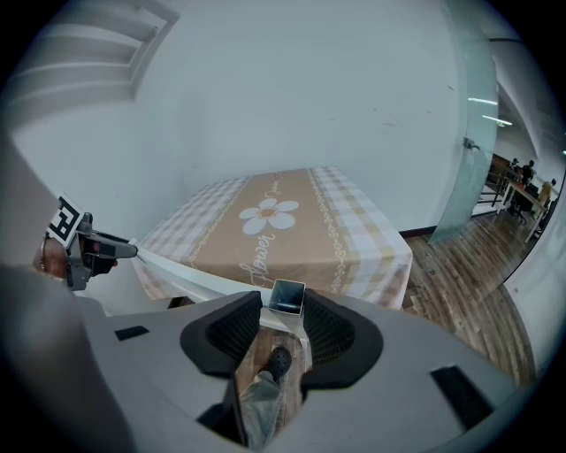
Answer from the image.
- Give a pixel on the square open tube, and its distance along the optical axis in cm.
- (287, 297), 11.1 cm
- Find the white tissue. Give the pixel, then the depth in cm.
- I can't find the white tissue in this picture.
